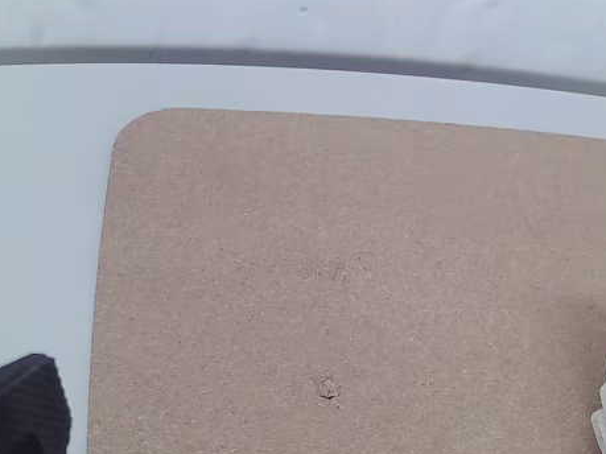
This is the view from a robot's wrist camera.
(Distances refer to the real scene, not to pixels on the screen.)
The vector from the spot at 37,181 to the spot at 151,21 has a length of one hundred seventy-four millimetres.
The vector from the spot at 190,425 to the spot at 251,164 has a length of one hundred sixty-eight millimetres.
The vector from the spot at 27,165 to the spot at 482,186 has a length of two hundred eighty-seven millimetres.
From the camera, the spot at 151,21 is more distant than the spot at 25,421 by four hundred thirty-two millimetres.
